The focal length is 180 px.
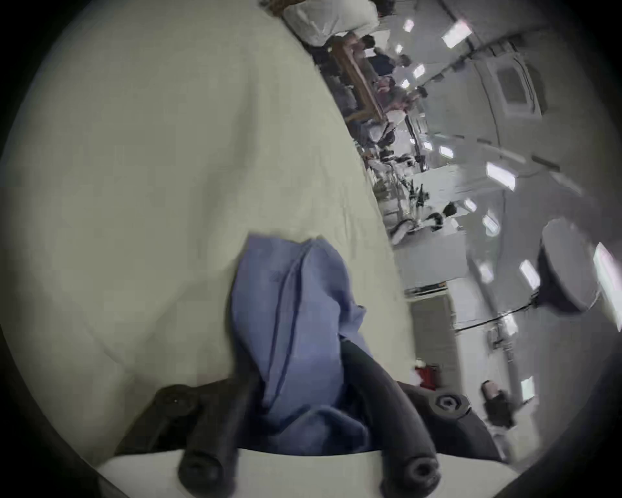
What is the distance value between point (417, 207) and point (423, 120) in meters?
6.806

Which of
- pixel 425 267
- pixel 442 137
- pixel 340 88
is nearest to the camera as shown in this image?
pixel 340 88

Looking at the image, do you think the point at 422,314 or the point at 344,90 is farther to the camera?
the point at 344,90

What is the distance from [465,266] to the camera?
2.744m

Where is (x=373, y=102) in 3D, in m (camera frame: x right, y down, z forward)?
(0.526, -1.255, 1.191)

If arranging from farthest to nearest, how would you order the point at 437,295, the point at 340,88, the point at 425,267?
the point at 425,267, the point at 340,88, the point at 437,295

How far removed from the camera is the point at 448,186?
15.136ft

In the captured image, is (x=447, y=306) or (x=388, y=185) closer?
(x=447, y=306)

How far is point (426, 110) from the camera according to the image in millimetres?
5288

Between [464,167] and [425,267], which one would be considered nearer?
[425,267]

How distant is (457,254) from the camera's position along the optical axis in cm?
273.5

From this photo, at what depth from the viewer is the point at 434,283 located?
3.142 m

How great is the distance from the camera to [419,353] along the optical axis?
0.963 meters

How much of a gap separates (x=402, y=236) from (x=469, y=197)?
4.473 meters

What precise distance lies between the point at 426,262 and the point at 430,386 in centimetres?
284.8

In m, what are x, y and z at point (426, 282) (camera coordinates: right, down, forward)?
(2.313, 0.657, 3.199)

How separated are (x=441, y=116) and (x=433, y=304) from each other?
8356 millimetres

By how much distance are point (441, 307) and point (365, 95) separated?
184.8 centimetres

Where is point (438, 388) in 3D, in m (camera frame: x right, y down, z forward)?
(0.713, 0.778, 0.670)

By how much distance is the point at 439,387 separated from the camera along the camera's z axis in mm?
672

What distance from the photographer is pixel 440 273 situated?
9.883 ft

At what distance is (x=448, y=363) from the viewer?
2.591 ft

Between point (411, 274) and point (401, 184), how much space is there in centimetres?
181.7
